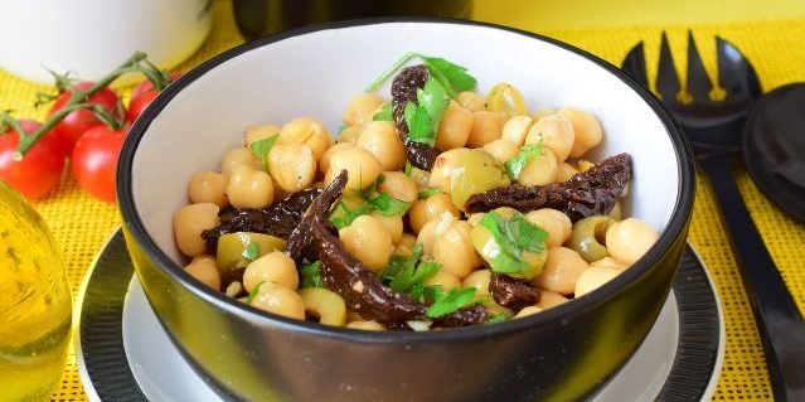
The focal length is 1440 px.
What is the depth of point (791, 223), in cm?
47.4
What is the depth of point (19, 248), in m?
0.375
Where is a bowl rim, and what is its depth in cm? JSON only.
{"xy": [389, 334], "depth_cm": 30.9}
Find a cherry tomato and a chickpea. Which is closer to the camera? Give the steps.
Cherry tomato: pixel (98, 160), depth: about 47.5 cm
Chickpea: pixel (368, 242), depth: about 36.2 cm
Depths: 36.2 < 47.5
Closer: chickpea
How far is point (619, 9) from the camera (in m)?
0.584
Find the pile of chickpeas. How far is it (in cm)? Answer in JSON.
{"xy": [423, 217], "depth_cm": 38.8}
